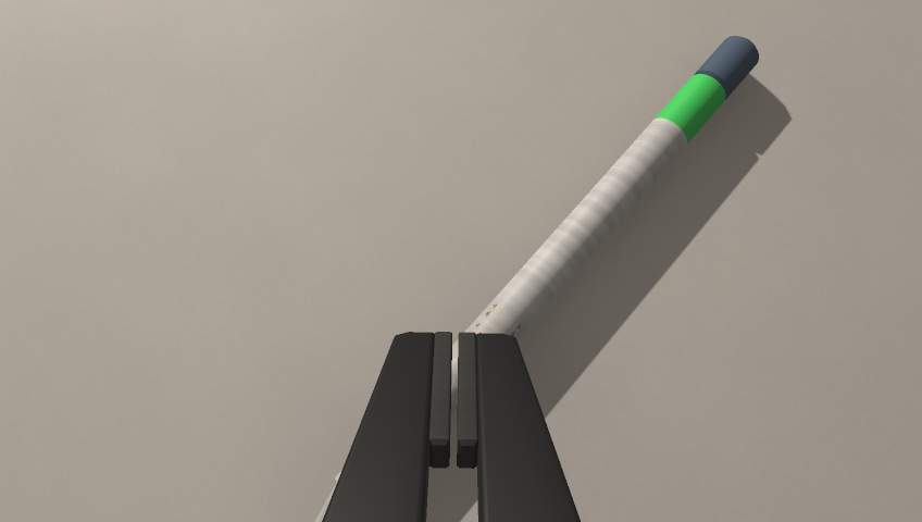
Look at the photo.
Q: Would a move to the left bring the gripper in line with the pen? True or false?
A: false
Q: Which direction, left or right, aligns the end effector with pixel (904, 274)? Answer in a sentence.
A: To grasp pixel (904, 274), the jaws have to slide right.
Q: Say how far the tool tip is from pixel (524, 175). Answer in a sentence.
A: The straight-line distance between the gripper tips and pixel (524, 175) is 3.9cm.
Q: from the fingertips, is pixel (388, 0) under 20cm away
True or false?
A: true
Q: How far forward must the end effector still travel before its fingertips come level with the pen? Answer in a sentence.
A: The approach depth from the fingertips to the pen is about 2.5cm.
